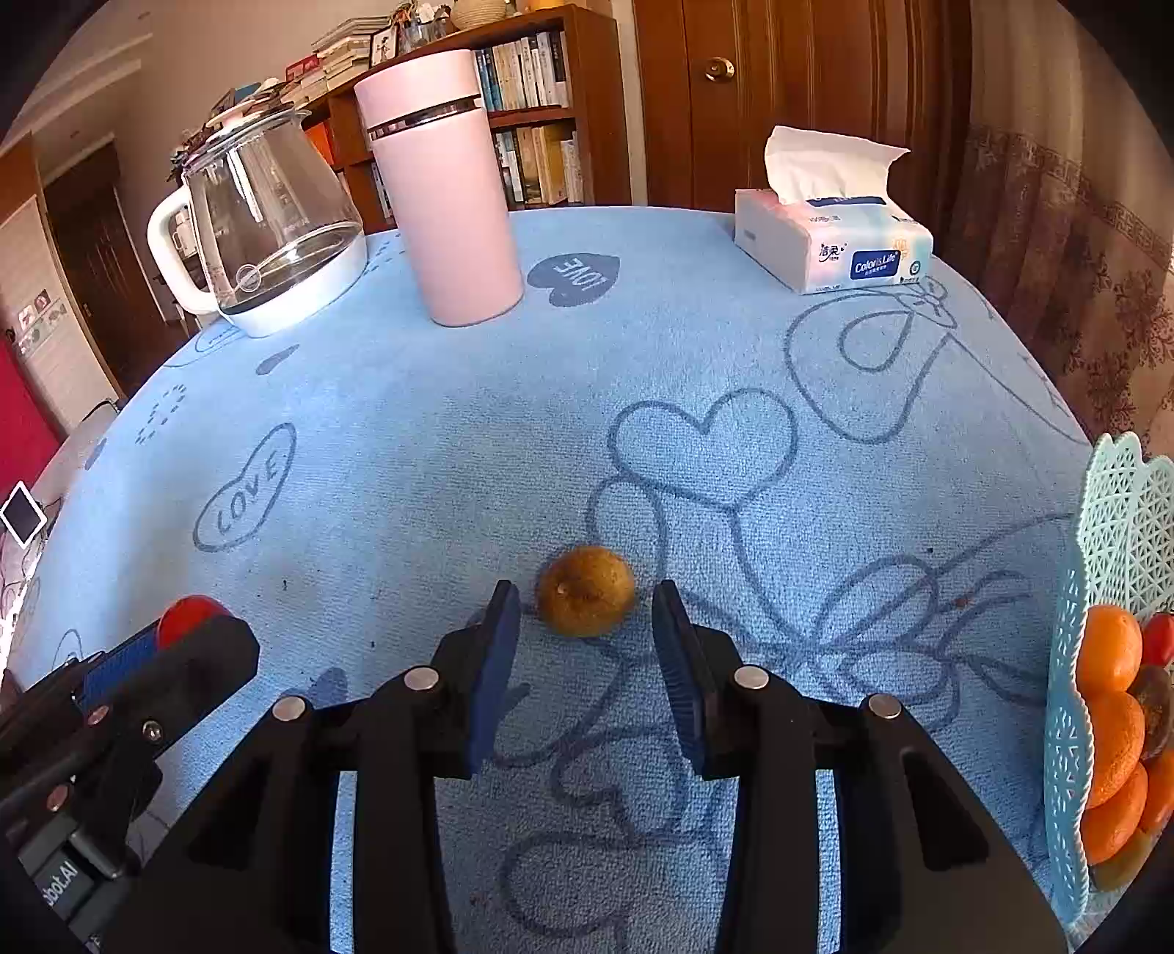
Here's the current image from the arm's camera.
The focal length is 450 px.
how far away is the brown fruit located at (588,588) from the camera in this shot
around 117 millimeters

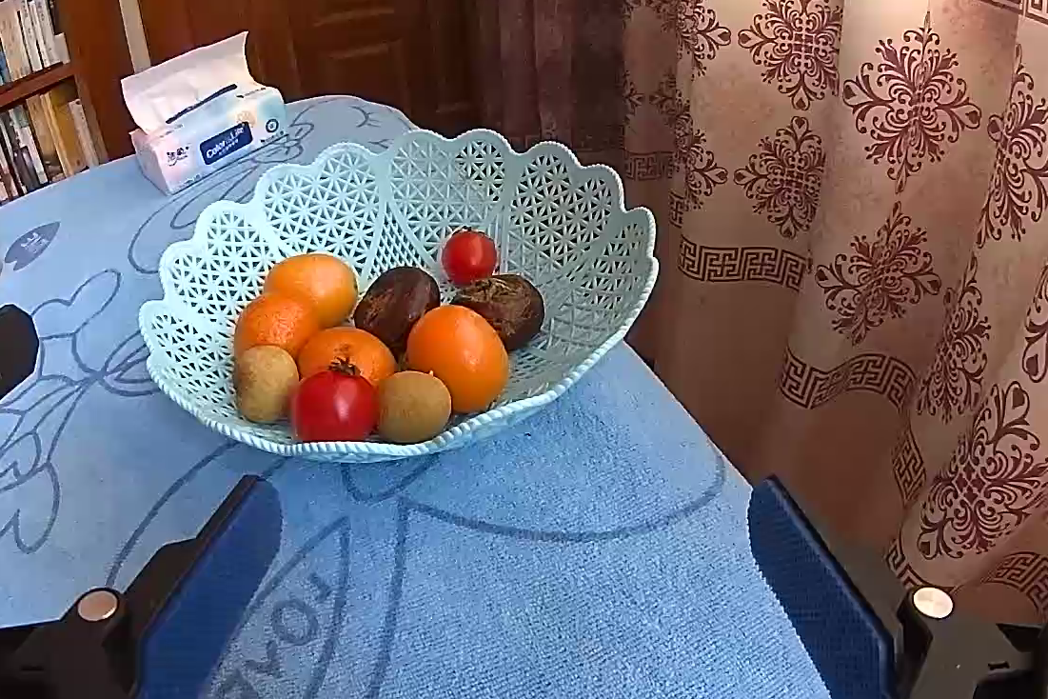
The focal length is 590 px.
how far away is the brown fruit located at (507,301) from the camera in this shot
around 245 millimeters

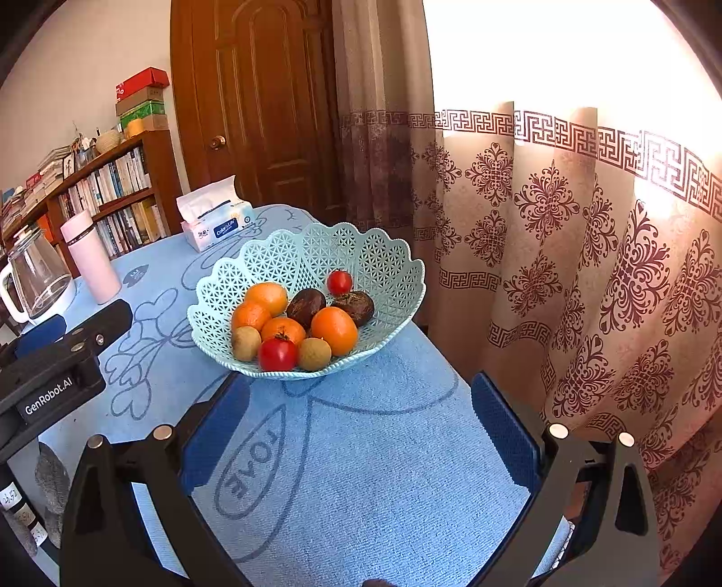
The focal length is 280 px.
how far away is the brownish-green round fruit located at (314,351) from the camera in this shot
around 198 millimeters

